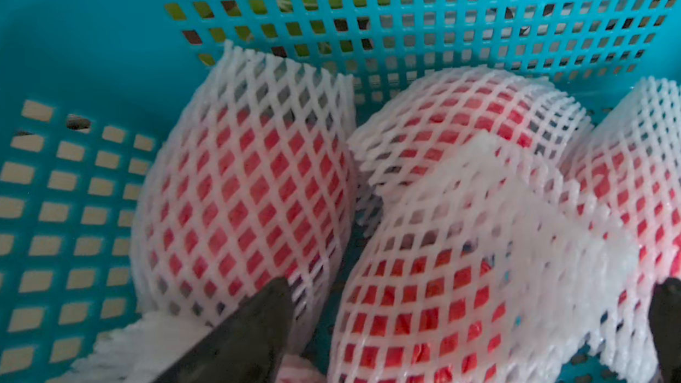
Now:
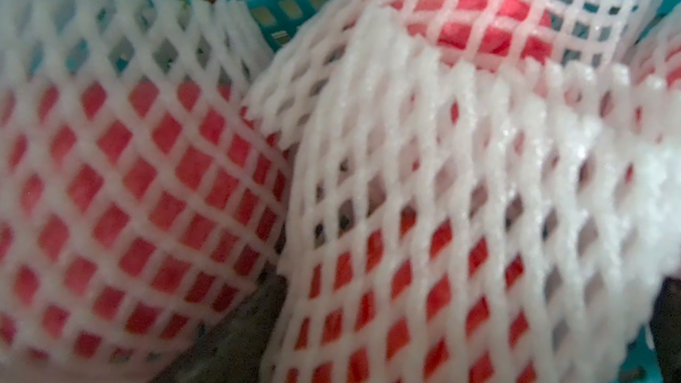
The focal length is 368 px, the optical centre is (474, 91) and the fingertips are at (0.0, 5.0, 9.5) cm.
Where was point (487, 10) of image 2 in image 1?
[502, 114]
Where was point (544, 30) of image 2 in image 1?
[529, 131]
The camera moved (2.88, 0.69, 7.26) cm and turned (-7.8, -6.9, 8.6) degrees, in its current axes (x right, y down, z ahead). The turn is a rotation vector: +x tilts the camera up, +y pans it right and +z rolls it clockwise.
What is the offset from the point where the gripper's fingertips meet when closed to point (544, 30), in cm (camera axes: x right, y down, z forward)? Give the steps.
Same point in image 1: (529, 131)
Lens distortion: small, but non-square pixels can throw off triangulation
Estimated depth: about 10.9 cm
Right of the camera = (x - centre x) * depth / focal length = (544 - 474) * 10.9 / 368 = 2.1 cm
Down from the camera = (y - centre y) * depth / focal length = (30 - 91) * 10.9 / 368 = -1.8 cm
From the fingertips = (right, down, depth) - fingertips = (2.1, -1.8, 10.9) - (0.0, 5.0, 9.5) = (2.1, -6.8, 1.4) cm
Between the fingers? no
